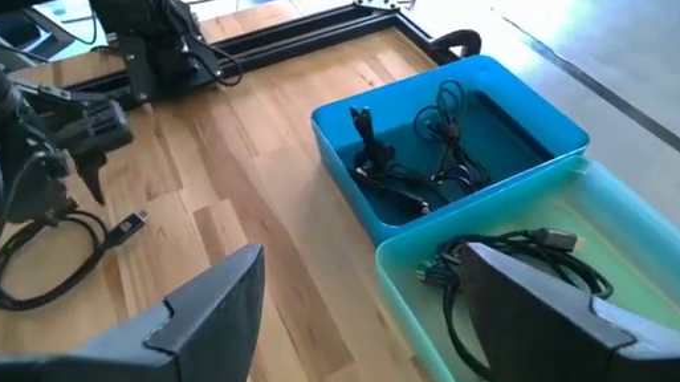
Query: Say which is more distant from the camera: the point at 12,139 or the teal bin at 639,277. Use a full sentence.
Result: Of the two, the point at 12,139 and the teal bin at 639,277, the farther is the teal bin at 639,277.
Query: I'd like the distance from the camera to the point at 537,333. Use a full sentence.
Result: The picture puts the point at 537,333 at a depth of 7.5 centimeters.
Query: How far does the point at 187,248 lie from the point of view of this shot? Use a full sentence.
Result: The picture puts the point at 187,248 at a depth of 46.1 centimeters.
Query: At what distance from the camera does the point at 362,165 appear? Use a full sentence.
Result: In this image, the depth of the point at 362,165 is roughly 51.7 centimeters.
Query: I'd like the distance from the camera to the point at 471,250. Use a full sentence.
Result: In camera coordinates, the point at 471,250 has a depth of 10.3 centimeters.
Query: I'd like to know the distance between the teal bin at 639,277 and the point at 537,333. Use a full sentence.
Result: The segment joining the teal bin at 639,277 and the point at 537,333 has a length of 43.9 centimeters.
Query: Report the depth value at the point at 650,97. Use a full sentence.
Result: The range from the camera to the point at 650,97 is 192.8 centimeters.
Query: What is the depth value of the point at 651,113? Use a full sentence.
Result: From where the picture was taken, the point at 651,113 is about 185.9 centimeters away.
